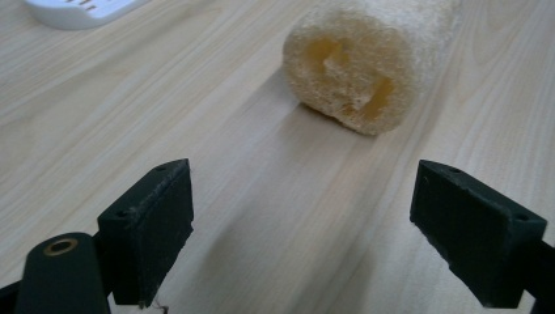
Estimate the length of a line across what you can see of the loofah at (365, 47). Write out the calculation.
Actual size: about 5.4 cm
Edges: (302, 19), (427, 75)
Apparent size = sqrt((427 - 302)^2 + (75 - 19)^2) = 137 px
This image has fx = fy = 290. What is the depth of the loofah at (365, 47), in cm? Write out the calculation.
Distance from the camera = focal length * actual size / apparent size = 290 * 5.4 / 137 = 11.4 cm
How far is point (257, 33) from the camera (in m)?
0.19
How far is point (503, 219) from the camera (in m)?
0.06
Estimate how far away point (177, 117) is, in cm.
15.2
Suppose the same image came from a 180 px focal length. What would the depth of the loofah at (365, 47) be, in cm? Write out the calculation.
Distance from the camera = focal length * actual size / apparent size = 180 * 5.4 / 137 = 7.1 cm
